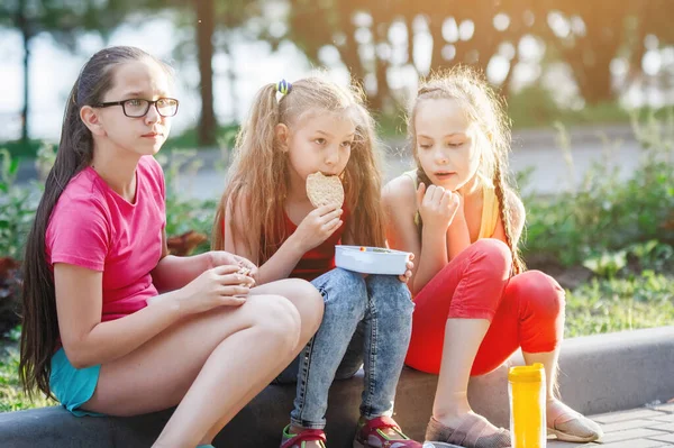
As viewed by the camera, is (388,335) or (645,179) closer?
(388,335)

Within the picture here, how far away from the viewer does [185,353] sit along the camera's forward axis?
2768 mm

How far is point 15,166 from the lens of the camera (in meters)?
5.25

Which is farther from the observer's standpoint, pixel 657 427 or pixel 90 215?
pixel 657 427

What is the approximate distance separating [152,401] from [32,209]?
2.70 meters

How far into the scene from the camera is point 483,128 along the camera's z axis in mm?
3574

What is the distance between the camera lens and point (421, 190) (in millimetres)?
3463

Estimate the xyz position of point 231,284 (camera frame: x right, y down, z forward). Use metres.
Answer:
(-0.30, 0.18, 2.79)

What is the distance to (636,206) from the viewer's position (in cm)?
645

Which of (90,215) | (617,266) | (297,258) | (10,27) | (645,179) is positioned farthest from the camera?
(10,27)

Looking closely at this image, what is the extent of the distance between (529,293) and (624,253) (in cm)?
271

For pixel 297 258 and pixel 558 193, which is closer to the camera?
pixel 297 258

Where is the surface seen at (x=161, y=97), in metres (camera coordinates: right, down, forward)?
(-0.52, -0.37, 2.86)

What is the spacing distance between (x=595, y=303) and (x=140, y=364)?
114 inches

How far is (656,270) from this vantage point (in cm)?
591

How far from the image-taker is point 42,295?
2840 millimetres

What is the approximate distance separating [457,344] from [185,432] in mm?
1021

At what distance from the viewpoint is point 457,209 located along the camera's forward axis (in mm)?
3473

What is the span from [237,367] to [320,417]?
0.46 m

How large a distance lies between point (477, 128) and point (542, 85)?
21.3 metres

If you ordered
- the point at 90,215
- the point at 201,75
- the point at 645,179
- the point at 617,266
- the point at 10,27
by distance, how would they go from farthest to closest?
the point at 10,27 > the point at 201,75 > the point at 645,179 > the point at 617,266 > the point at 90,215

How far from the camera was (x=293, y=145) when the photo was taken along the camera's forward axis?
11.0ft

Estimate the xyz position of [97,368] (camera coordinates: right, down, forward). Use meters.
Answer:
(-0.69, 0.42, 2.80)
